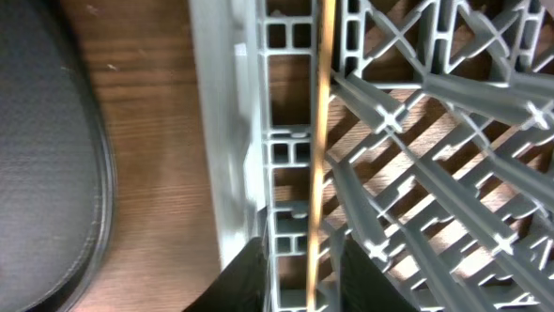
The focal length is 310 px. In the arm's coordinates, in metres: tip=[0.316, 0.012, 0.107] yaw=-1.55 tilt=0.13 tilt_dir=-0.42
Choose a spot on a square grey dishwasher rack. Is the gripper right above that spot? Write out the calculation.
Square grey dishwasher rack: at (491, 63)
Spot straight below the gripper: (289, 152)
Offset right in the picture ≈ 0.124 m
Offset up in the picture ≈ 0.052 m
Picture right, in the arm's axes = (cos(yaw), sin(yaw)) = (cos(-1.55), sin(-1.55)) = (0.021, -1.000)
Picture up, in the arm's axes = (-sin(yaw), cos(yaw)) = (1.000, 0.021)
Move = offset right × picture right + offset up × picture up = 0.124 × (0.021, -1.000) + 0.052 × (1.000, 0.021) = (0.055, -0.123) m
Target = tip + move = (0.316, 0.012) + (0.055, -0.123) = (0.371, -0.111) m
Length of the move = √(0.055² + (-0.123)²) = 0.135 m
Lined up (within 0.02 m)? 0.135 ≥ 0.02, so no
